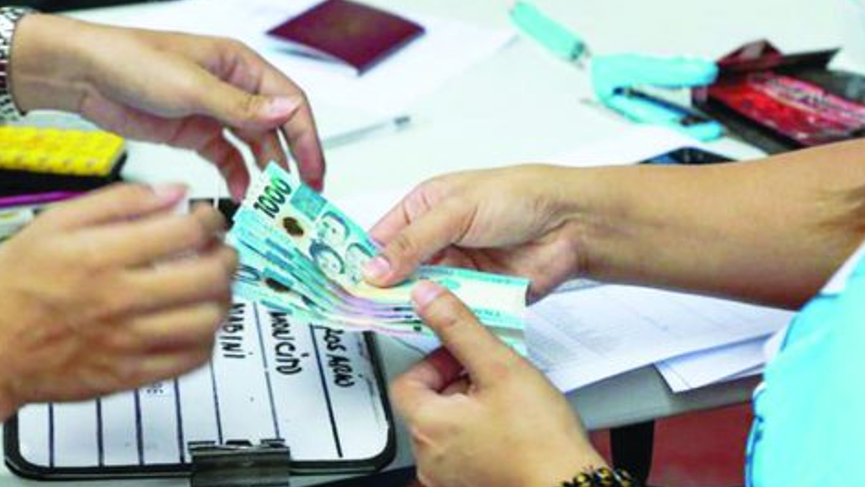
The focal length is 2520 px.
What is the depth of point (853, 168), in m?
1.556
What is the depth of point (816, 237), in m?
1.537
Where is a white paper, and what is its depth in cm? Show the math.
Pixel: (329, 74)
Endpoints: (134, 11), (465, 70)
Span in the image = √((465 − 134)² + (70 − 11)²) = 336 px
Physical span ≈ 25.3 cm
Depth = focal length × physical span ÷ span in the image = 2520 × 25.3 ÷ 336 = 189.8 cm
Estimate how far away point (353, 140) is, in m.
1.766
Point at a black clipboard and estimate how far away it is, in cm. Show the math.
Pixel: (228, 414)
Endpoints: (4, 451), (386, 388)
Span in the image = √((386 − 4)² + (451 − 388)²) = 387 px
Physical span ≈ 22.1 cm
Depth = focal length × physical span ÷ span in the image = 2520 × 22.1 ÷ 387 = 143.9 cm
